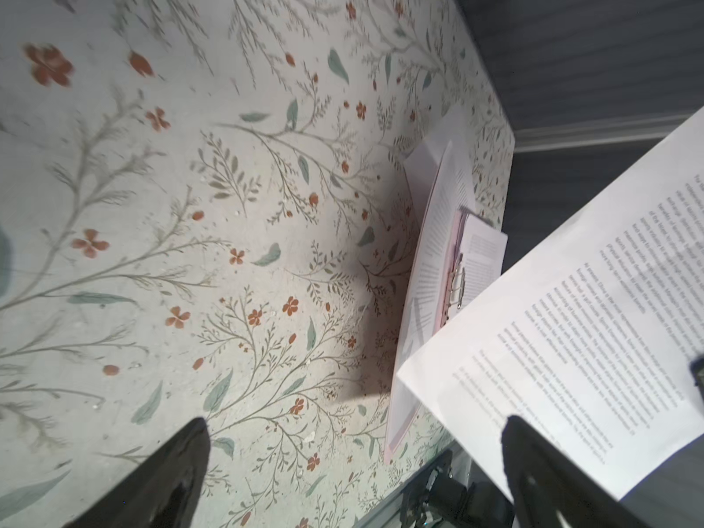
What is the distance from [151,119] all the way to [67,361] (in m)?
0.13

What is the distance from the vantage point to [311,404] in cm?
30.3

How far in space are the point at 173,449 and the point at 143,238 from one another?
0.14 meters

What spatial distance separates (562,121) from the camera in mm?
734

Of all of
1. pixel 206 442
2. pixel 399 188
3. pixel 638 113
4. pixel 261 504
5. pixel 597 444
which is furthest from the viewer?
pixel 638 113

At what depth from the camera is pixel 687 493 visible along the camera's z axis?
1.857 feet

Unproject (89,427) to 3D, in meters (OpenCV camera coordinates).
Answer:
(-0.148, 0.086, 0.168)

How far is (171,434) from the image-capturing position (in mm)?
202

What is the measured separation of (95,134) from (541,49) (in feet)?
2.27

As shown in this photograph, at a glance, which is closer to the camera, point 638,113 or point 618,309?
point 618,309

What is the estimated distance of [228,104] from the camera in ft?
0.68

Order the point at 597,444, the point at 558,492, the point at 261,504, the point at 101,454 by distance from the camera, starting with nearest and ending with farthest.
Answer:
the point at 558,492 → the point at 101,454 → the point at 597,444 → the point at 261,504

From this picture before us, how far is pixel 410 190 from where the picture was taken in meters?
0.40

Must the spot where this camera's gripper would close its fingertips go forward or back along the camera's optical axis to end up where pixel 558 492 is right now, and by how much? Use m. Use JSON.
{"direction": "back", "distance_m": 0.025}

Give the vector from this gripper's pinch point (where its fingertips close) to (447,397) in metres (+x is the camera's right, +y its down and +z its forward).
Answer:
(0.075, 0.047, 0.137)

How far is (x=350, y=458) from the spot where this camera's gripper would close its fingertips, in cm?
32.4

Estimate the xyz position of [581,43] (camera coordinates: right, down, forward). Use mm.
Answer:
(404, -363, 517)

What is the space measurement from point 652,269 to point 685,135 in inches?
3.30

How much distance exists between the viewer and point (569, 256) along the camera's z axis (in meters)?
0.21

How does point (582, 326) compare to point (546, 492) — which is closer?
point (546, 492)

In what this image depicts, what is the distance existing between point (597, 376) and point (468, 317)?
11.0cm

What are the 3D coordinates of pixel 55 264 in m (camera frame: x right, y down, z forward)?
(-0.149, 0.000, 0.150)

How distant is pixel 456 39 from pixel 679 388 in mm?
485

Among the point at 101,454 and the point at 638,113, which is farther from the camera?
the point at 638,113

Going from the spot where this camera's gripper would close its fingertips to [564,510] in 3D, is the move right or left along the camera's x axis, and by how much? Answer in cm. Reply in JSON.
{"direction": "right", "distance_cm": 4.9}

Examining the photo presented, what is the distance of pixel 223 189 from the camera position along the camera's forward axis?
21.0 cm

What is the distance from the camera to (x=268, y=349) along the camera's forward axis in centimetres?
25.5
